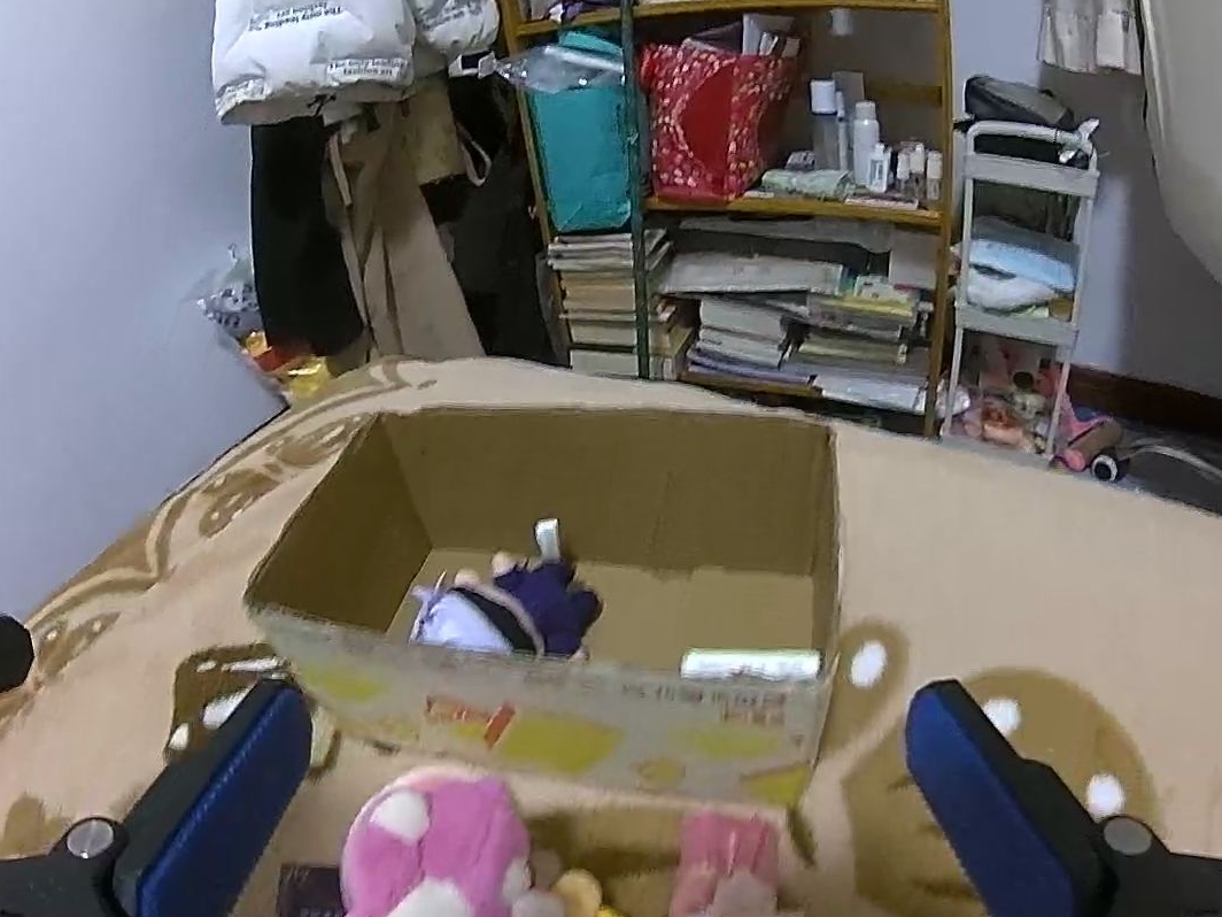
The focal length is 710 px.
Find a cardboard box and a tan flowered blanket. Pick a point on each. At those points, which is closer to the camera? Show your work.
Cardboard box: at (698, 524), depth ~ 38.0 cm
Tan flowered blanket: at (1196, 670), depth ~ 28.7 cm
Comparison: 28.7 < 38.0
Closer: tan flowered blanket
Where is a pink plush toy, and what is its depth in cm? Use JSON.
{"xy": [442, 903], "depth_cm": 20.0}
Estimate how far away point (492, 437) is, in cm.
37.0
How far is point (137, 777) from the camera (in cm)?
32.8
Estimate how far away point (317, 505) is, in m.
0.33
